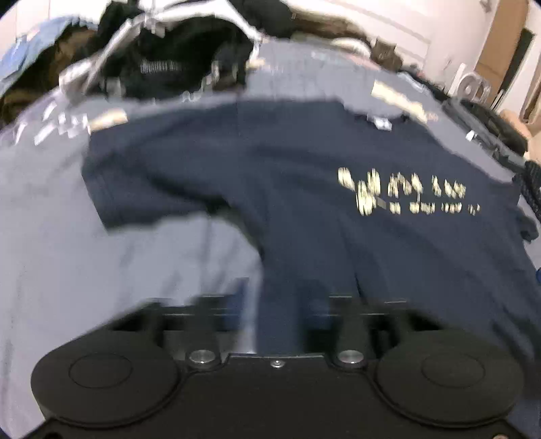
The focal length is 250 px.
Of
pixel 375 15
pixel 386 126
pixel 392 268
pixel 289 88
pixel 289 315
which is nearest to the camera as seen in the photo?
pixel 289 315

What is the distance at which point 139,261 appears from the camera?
0.503ft

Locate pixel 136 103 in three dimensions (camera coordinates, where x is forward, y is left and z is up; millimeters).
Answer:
(304, 211, 177)

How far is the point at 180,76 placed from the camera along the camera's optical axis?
1.057 ft

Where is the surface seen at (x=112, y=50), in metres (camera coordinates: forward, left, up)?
(0.264, 0.261, 0.272)

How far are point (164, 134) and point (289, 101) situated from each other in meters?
0.194

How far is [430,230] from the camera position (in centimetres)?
23.4

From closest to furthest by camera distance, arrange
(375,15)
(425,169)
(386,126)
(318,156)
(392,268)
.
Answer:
(392,268), (318,156), (425,169), (386,126), (375,15)

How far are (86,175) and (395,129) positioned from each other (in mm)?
443

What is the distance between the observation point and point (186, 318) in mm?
81

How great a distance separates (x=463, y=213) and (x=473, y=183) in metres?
0.121

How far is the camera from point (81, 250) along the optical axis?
0.145 m

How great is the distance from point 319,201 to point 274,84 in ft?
1.115

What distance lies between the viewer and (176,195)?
18.8 centimetres

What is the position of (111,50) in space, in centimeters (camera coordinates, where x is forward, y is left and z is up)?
(26.3, 26.3, 27.2)

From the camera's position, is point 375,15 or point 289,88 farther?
point 375,15

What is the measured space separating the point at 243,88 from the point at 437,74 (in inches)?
74.41

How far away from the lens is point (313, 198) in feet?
0.718

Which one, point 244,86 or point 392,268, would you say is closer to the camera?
point 392,268

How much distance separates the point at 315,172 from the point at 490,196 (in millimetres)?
342

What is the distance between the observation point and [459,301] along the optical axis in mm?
180

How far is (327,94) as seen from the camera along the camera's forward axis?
47.3 cm

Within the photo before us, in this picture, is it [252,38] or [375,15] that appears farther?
[375,15]
